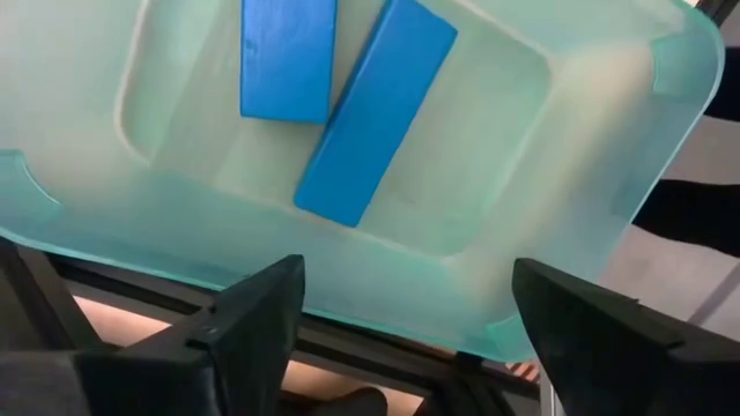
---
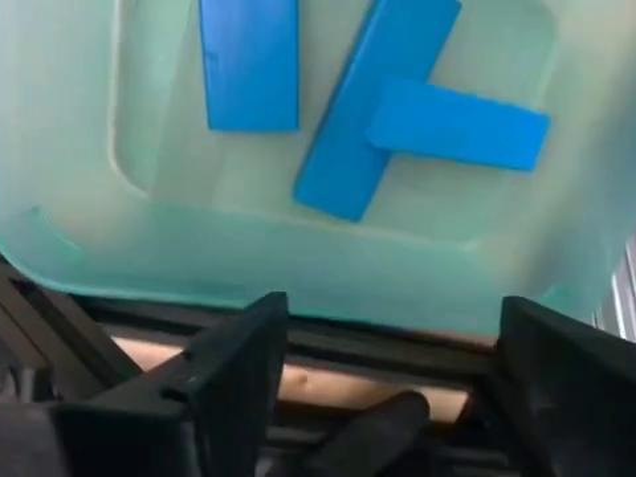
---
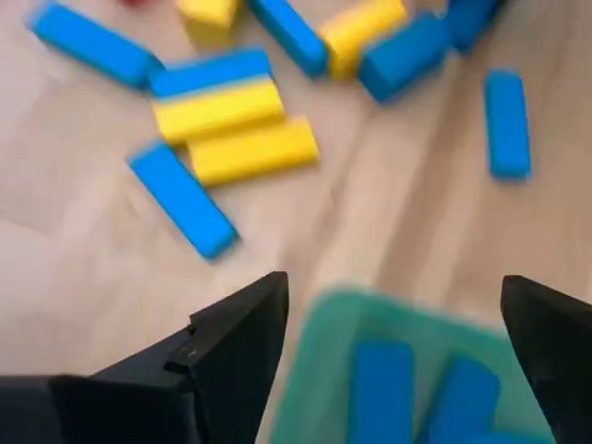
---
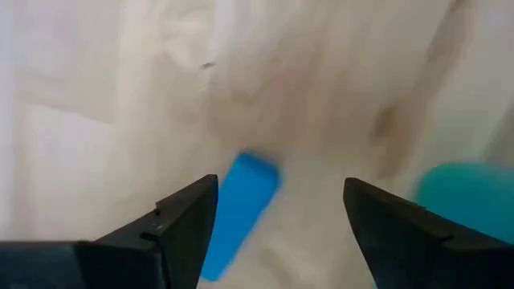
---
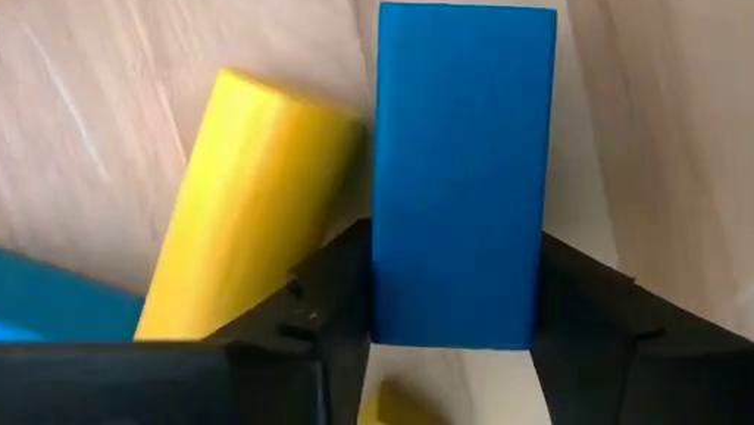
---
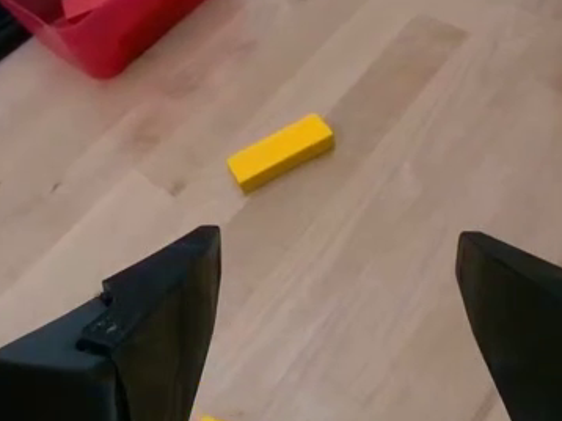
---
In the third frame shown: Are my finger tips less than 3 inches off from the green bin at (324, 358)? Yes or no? No.
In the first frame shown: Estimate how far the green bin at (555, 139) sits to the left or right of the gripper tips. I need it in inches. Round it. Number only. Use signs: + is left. -3
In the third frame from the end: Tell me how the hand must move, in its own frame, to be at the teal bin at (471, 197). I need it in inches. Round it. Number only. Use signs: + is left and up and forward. (-4, -1, 1)
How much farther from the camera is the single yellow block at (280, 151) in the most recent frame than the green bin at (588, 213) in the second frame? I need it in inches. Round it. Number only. 8
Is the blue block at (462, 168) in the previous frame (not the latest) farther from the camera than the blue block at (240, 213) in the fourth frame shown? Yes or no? No.
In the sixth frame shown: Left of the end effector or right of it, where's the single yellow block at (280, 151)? left
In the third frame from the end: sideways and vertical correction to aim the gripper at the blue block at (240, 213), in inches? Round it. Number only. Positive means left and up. (1, -1)
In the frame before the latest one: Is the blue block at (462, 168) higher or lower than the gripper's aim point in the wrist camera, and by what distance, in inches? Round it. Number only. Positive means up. 1
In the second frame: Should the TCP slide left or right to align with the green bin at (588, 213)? right
